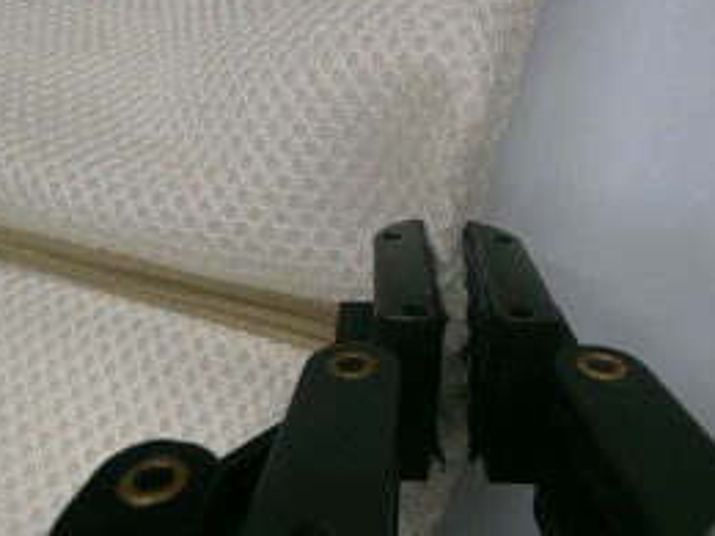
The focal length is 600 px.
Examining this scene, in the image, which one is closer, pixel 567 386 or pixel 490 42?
pixel 567 386

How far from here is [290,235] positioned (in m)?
0.12

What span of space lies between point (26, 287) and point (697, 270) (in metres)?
0.15

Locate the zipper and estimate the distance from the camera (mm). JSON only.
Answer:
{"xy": [83, 273], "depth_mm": 138}

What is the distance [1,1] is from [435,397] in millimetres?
196

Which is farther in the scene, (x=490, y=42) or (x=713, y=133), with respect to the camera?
(x=713, y=133)

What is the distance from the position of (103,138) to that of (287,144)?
0.178 ft

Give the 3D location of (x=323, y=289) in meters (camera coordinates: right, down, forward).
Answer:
(-0.006, 0.004, 0.116)

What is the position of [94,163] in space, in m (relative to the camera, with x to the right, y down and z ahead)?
(-0.062, -0.025, 0.145)

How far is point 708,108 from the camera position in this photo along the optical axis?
0.14 metres

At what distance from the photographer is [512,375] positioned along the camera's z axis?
0.07 meters

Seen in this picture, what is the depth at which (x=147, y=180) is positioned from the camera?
0.425ft

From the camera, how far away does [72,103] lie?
15.7 cm

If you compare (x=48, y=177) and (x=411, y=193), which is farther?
(x=48, y=177)

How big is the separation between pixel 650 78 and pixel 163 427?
138mm

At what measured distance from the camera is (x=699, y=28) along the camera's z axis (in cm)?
14.6

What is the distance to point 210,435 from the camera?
0.12 m

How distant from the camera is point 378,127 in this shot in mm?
111
